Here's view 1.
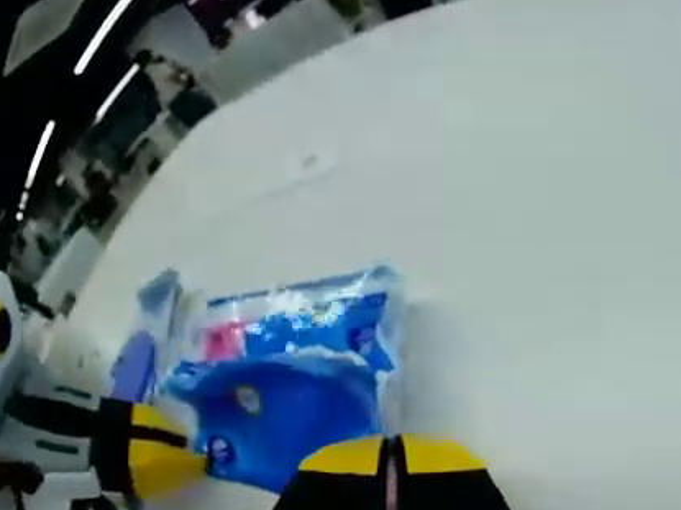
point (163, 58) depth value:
112 in.
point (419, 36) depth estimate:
19 in.
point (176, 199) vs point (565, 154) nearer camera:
Point (565, 154).
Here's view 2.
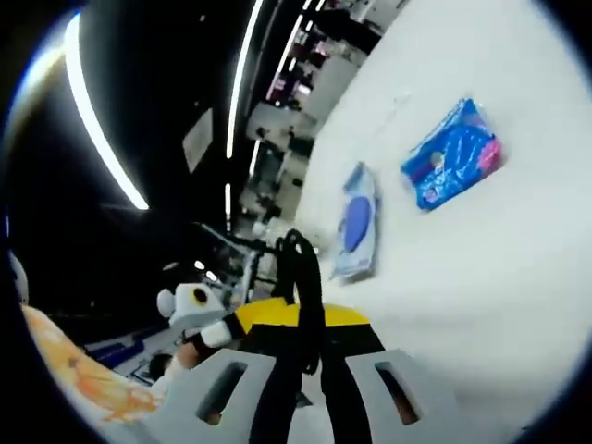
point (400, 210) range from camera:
10 in.
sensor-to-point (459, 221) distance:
6 in.
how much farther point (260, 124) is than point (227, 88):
45 in.
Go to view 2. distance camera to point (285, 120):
168 in.
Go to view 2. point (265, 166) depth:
185 in.
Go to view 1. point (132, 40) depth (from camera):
128 in.
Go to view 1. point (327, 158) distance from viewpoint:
13 in.
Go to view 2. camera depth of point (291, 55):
98 in.
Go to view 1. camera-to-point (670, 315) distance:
4 in.
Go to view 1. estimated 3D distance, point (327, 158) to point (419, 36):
13 in.
